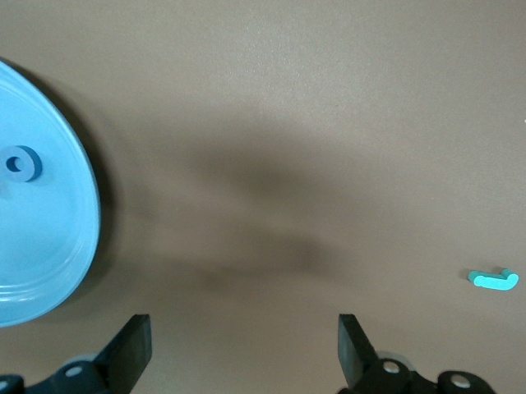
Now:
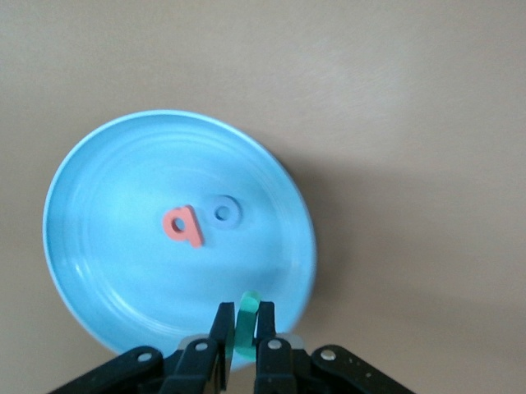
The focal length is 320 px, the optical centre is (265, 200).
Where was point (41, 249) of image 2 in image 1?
out of view
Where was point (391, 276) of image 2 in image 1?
[223, 276]
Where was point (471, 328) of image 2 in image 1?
[297, 323]
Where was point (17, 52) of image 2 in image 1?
out of view
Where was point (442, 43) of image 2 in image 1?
[257, 58]
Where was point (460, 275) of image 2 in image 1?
[285, 276]
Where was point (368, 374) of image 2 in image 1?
on the gripper
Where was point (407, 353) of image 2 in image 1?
[242, 346]
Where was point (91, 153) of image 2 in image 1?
out of view
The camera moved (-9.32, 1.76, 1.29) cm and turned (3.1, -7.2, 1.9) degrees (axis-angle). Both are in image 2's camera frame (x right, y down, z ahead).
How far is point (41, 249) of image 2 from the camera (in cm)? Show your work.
In image 1: out of view, so can't triangulate
Estimated depth ≈ 26.4 cm
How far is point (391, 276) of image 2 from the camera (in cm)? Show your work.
In image 1: (223, 276)
Lens distortion: small
Without the rotation = (223, 276) rotated by (-3.1, 7.2, -1.9) degrees = (266, 295)
Parallax in x = 266 − 391 = -125 px
Pixels from centre = 266 − 265 = 1 px
Depth = (focal length × move right − pixels from centre × move ahead) ÷ parallax = (320 × (-9.32) − 1 × 1.29) ÷ (-125) = (-2982.4 − 1.29) ÷ (-125) = -2983.69 ÷ (-125) = 23.9 cm
